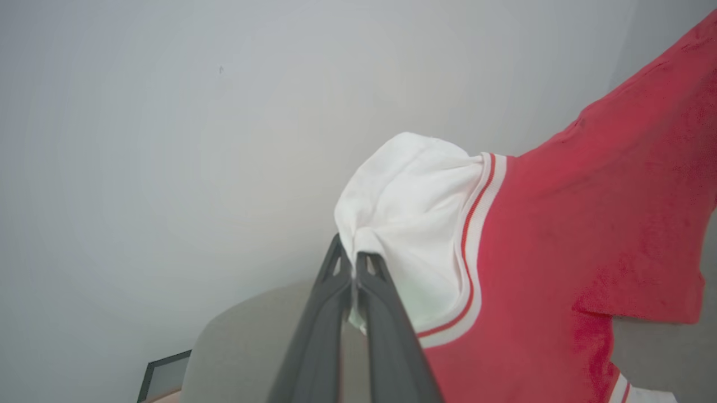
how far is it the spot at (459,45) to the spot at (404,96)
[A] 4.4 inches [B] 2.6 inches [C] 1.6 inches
A
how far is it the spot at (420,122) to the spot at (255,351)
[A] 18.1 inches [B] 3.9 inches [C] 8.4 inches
A
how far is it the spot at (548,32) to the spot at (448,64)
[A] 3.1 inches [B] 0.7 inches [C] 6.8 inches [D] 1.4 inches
C
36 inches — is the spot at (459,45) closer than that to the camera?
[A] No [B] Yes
B
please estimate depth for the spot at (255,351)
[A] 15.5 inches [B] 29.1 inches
A
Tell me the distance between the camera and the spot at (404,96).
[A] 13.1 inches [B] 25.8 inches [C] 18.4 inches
C
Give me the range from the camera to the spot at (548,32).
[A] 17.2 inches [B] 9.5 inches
A
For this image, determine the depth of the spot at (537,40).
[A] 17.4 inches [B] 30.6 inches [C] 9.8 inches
A
